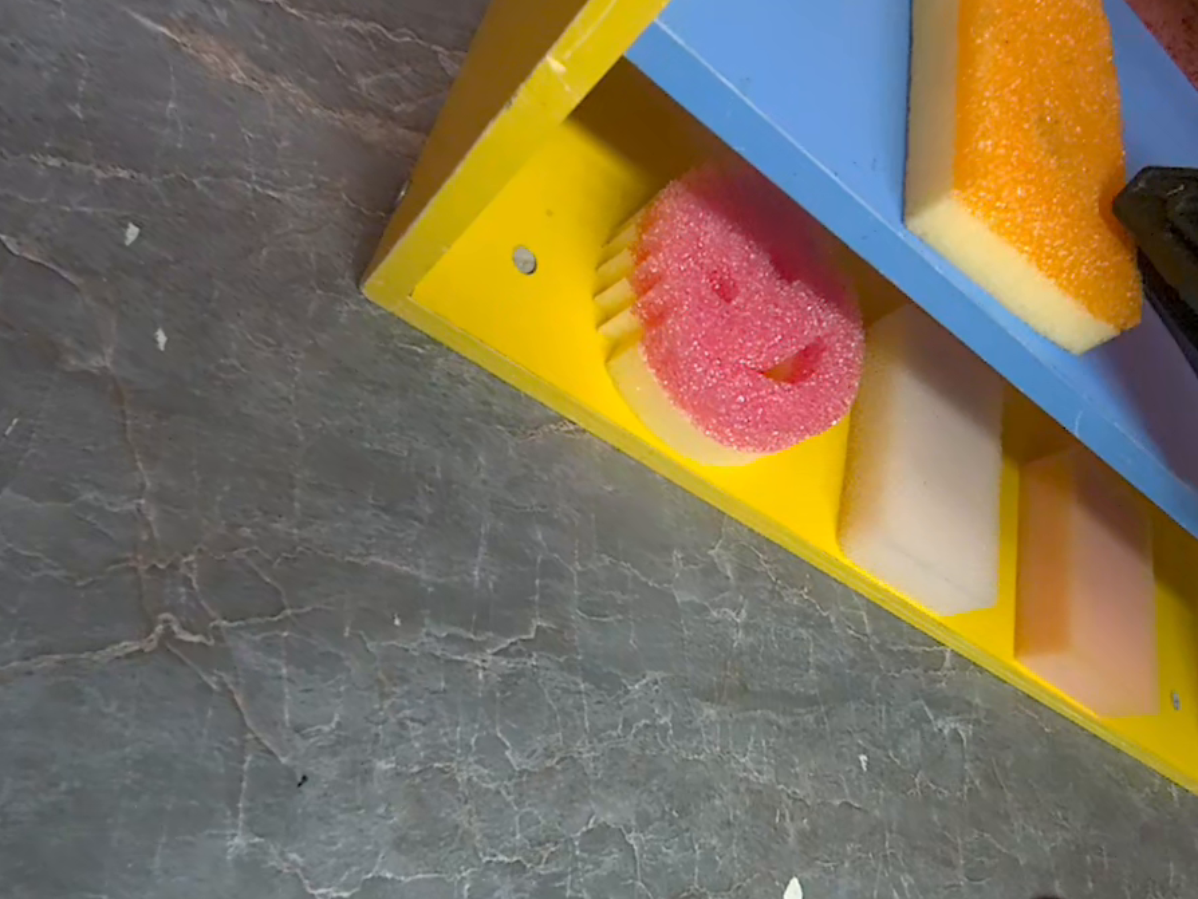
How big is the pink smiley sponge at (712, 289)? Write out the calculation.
Actual size ~ 9.3 cm
Endpoints: (668, 187), (782, 449)
Apparent size = sqrt((782 - 668)**2 + (449 - 187)**2) = 286 px
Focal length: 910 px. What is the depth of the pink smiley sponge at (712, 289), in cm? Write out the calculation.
Distance = focal length * actual size / apparent size = 910 * 9.3 / 286 = 29.6 cm
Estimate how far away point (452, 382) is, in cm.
29.7
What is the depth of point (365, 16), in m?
0.317
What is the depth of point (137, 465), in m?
0.235
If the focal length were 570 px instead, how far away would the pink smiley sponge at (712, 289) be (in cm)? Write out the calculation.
Distance = focal length * actual size / apparent size = 570 * 9.3 / 286 = 18.5 cm
